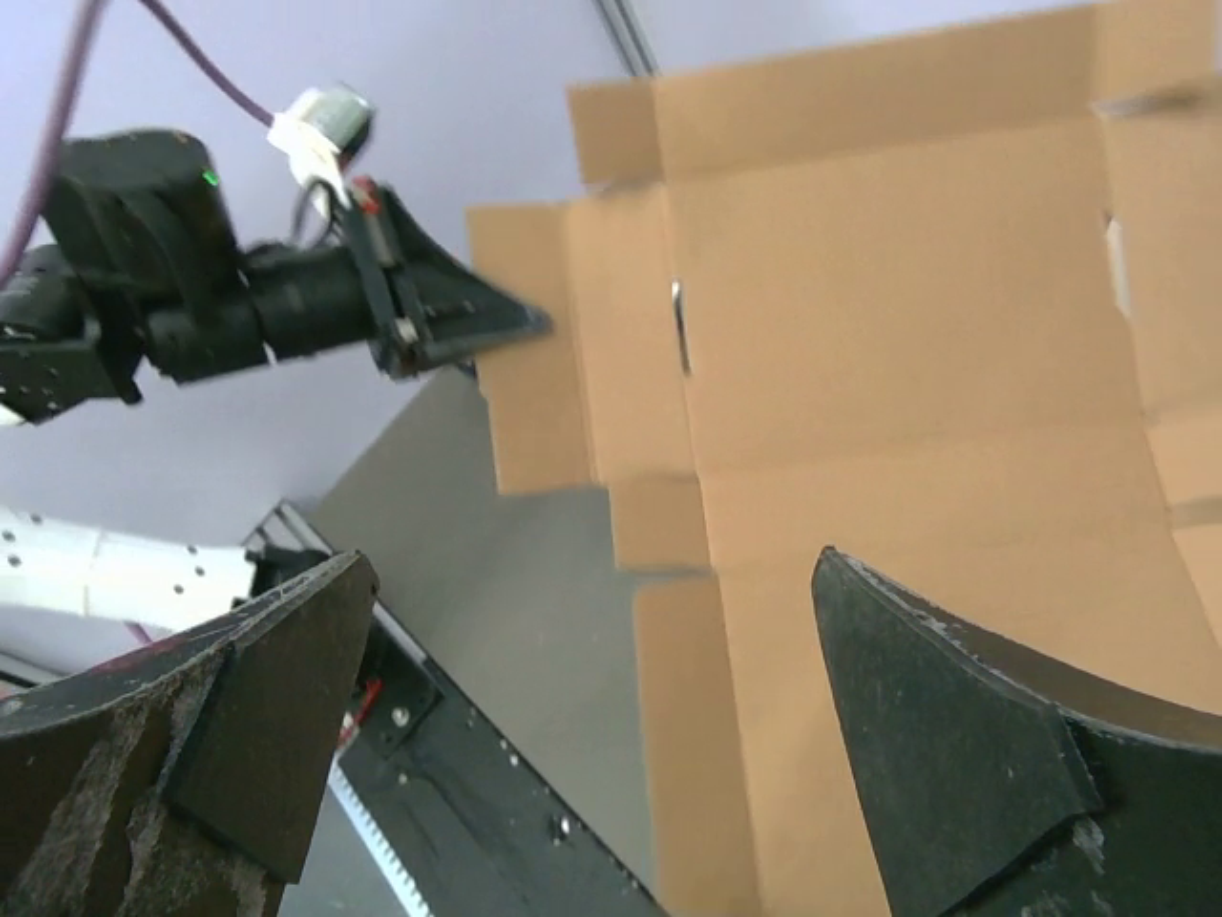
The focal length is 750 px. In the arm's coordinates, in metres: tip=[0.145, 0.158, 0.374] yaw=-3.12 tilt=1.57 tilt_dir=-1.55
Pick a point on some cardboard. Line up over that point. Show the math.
Cardboard: at (875, 295)
Where the gripper would land: (895, 888)
Offset right in the picture: about 0.082 m, ignoring height (the point only appears left of the landing spot because of the viewpoint)
Offset up in the picture: about 0.266 m
Picture right, in the arm's axes = (cos(yaw), sin(yaw)) = (cos(-3.12), sin(-3.12)) = (-1.000, -0.022)
Picture up, in the arm's axes = (-sin(yaw), cos(yaw)) = (0.022, -1.000)
Move = offset right * picture right + offset up * picture up = 0.082 * (-1.000, -0.022) + 0.266 * (0.022, -1.000) = (-0.076, -0.268) m
Goal = tip + move = (0.145, 0.158) + (-0.076, -0.268) = (0.069, -0.110) m
Length of the move = sqrt((-0.076)^2 + (-0.268)^2) = 0.279 m
Already lined up (within 0.02 m)? 0.279 >= 0.02, so no
